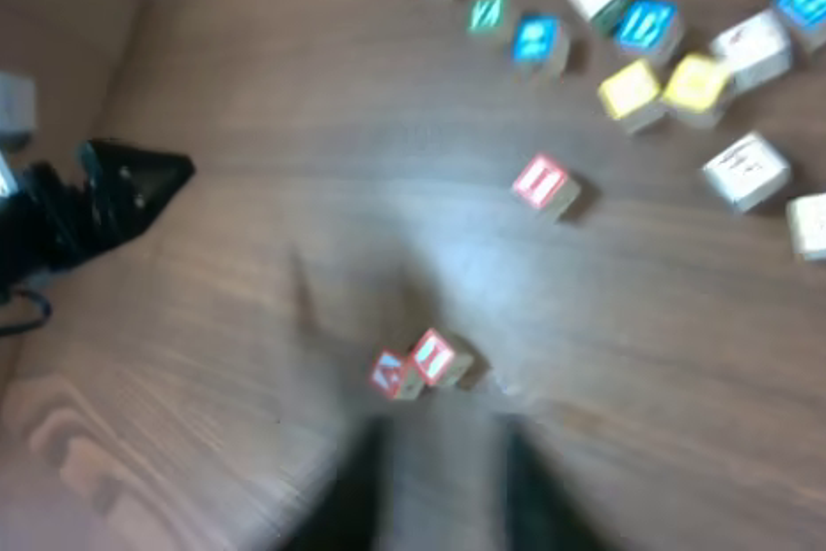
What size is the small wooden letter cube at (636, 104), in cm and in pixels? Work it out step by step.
Physical span ≈ 4.2 cm
Opposite edges: (618, 70), (648, 125)
Span in pixels = √((648 − 618)² + (125 − 70)²) = 63 px
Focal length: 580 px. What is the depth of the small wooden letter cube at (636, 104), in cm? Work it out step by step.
Depth = focal length × physical span ÷ span in pixels = 580 × 4.2 ÷ 63 = 38.7 cm
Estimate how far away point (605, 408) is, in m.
0.364
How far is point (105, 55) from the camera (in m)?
0.836
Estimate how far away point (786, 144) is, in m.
0.345
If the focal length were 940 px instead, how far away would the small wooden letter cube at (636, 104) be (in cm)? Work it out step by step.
Depth = focal length × physical span ÷ span in pixels = 940 × 4.2 ÷ 63 = 62.7 cm
